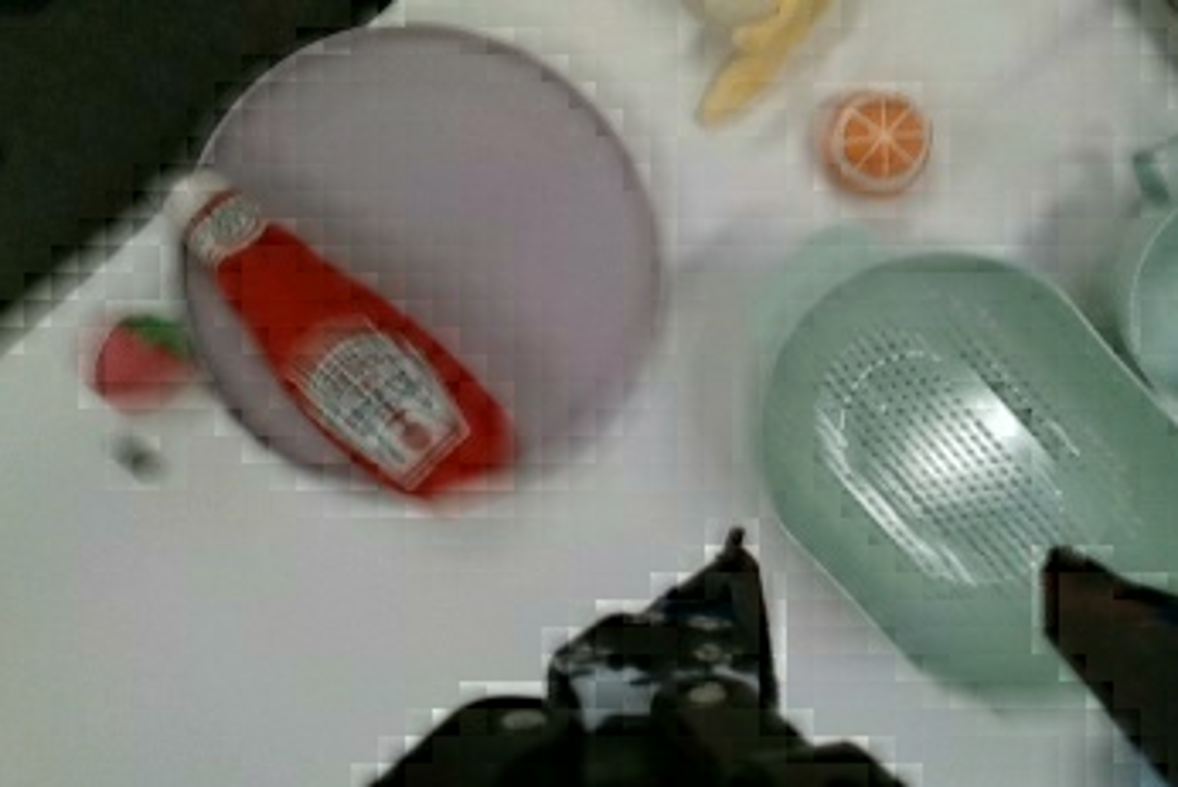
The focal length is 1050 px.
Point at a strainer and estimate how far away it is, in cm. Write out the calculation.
Location: (985, 451)
Endpoints: (843, 585), (1113, 351)
Span in pixels = sqrt((1113 - 843)^2 + (585 - 351)^2) = 357 px
Physical span: about 17.9 cm
Depth = focal length * physical span / span in pixels = 1050 * 17.9 / 357 = 52.6 cm
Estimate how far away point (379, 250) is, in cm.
55.1
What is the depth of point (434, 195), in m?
0.556
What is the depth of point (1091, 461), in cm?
54.3
